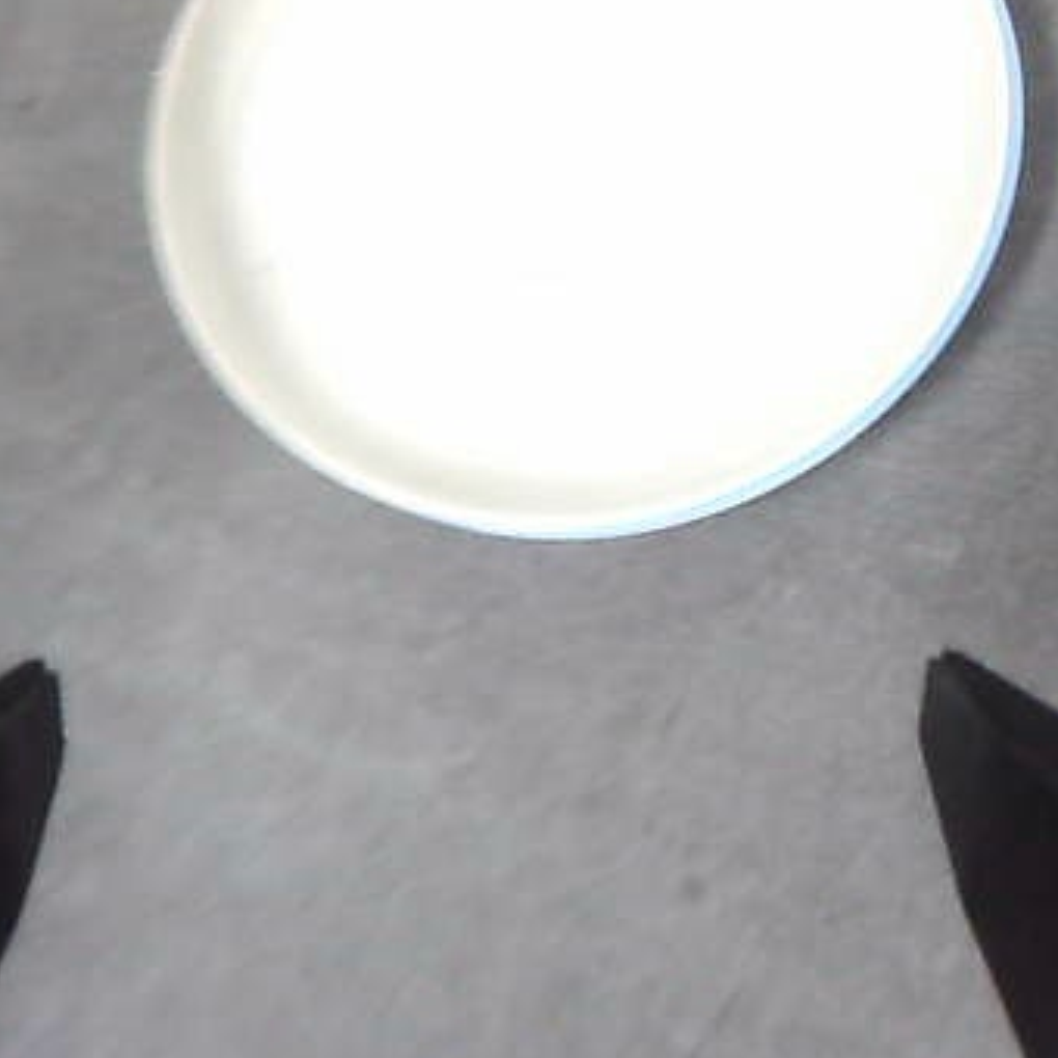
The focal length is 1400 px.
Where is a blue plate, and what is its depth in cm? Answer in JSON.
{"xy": [997, 169], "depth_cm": 31.5}
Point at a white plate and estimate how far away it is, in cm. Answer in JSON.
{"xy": [589, 132], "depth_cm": 36.0}
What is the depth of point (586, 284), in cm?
34.7
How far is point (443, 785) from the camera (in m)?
0.323
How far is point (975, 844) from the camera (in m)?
0.111
